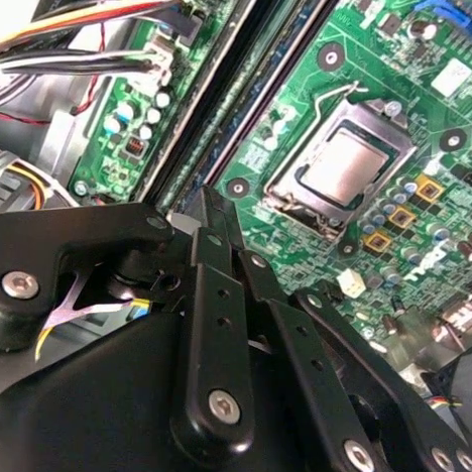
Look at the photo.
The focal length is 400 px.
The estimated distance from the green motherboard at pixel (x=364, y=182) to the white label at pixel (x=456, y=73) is 6 cm.
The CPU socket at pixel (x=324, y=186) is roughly 7 cm across.
